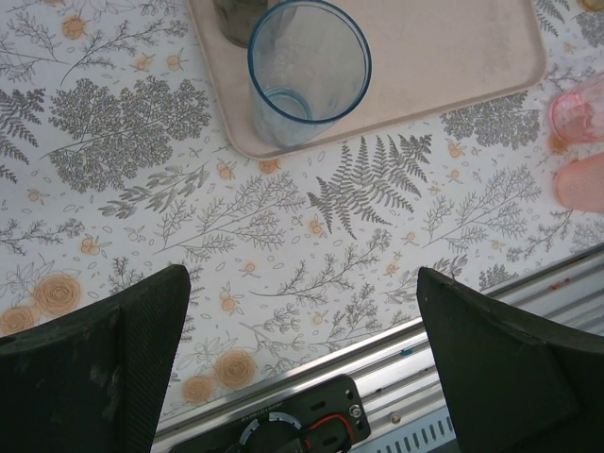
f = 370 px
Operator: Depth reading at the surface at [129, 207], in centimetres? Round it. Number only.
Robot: 35
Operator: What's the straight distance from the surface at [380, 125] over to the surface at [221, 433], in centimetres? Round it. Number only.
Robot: 36
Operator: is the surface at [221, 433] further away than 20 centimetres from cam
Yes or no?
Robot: Yes
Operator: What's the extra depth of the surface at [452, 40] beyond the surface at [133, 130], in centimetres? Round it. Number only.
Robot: 6
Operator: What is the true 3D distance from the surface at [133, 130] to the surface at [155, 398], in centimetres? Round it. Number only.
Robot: 30
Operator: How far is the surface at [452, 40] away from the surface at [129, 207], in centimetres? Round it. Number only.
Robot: 39
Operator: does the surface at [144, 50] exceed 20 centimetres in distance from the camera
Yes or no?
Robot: Yes
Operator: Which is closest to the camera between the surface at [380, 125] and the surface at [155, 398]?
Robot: surface at [155, 398]
